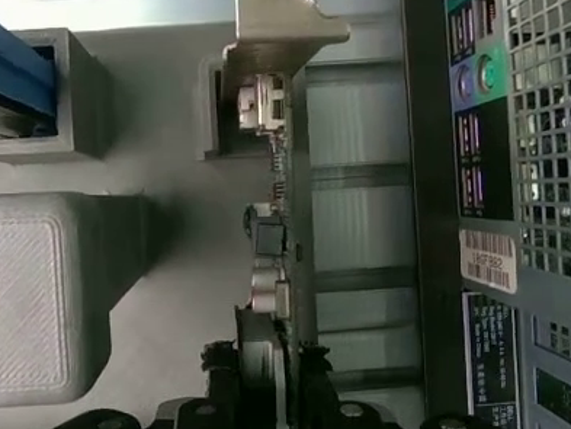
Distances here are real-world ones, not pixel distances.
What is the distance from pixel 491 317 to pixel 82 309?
0.171m

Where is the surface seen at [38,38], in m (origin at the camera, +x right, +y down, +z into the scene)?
(-0.075, -0.053, 0.165)

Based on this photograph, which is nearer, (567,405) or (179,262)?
(567,405)

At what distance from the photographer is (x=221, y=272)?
0.213 meters

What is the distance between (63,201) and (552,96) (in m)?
0.125

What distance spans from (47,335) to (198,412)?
0.043 m

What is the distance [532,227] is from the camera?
0.165 meters

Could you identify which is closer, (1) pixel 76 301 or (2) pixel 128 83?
(1) pixel 76 301

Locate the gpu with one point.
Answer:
[275,208]

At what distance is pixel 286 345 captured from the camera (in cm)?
14.4

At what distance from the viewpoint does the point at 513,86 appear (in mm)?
168

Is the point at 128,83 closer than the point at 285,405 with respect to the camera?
No

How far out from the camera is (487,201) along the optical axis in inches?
7.44

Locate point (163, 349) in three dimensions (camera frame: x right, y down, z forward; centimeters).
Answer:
(-4.6, 5.1, 21.2)

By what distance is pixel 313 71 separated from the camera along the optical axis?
21.9 centimetres

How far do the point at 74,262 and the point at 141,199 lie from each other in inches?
5.34

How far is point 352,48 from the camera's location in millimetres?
219

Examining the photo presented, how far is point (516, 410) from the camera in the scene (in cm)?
21.3
